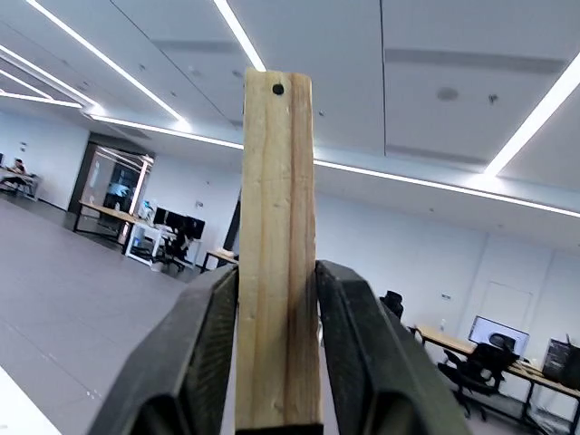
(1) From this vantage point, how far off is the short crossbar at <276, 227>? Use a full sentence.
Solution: In camera coordinates, the short crossbar at <276, 227> has a depth of 10.0 cm.
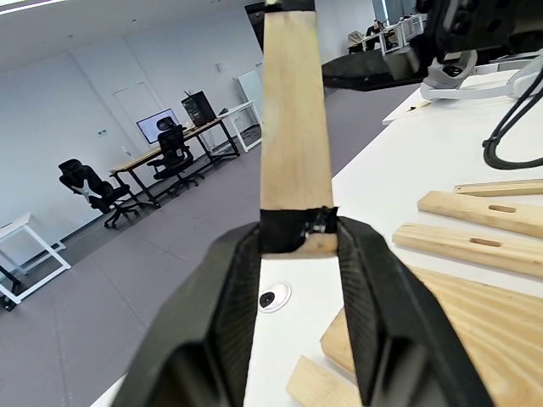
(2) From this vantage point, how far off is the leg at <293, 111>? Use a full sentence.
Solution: In camera coordinates, the leg at <293, 111> has a depth of 11.6 cm.
